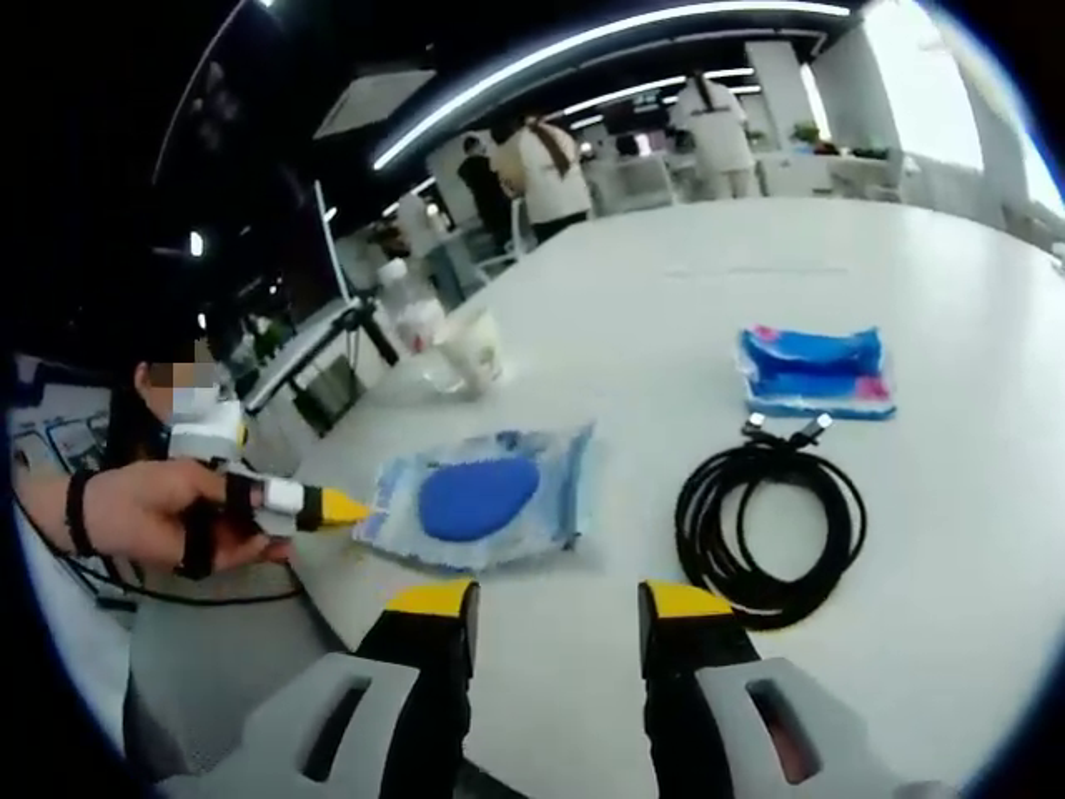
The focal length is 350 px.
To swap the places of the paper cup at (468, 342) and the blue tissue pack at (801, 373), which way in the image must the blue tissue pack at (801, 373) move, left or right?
left
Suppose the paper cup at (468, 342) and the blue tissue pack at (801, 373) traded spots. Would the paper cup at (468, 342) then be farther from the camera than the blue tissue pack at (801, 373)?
no
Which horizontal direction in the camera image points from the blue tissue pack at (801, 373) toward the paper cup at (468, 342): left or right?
left
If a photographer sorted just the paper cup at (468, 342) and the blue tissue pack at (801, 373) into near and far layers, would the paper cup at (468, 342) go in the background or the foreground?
the background
